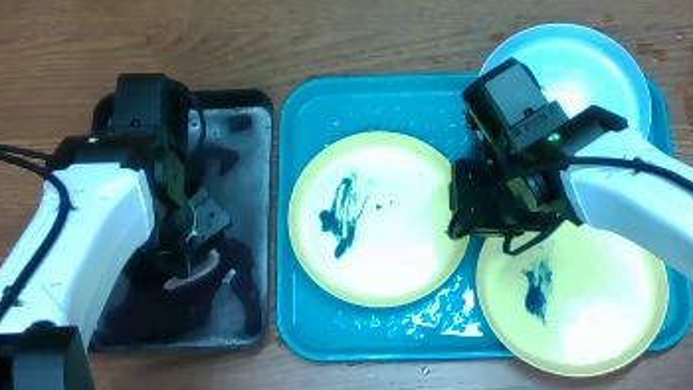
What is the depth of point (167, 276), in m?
0.794
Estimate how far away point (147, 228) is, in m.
0.617
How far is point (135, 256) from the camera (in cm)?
79.2
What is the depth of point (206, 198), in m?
0.814
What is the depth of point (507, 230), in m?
0.825
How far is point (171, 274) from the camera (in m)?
0.794
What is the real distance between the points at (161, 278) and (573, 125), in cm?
37.9
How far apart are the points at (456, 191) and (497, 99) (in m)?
0.127
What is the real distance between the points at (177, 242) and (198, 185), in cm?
7.6
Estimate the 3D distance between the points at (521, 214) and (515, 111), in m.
0.106
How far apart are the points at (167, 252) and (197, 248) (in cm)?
3.5
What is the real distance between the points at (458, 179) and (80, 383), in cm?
43.9
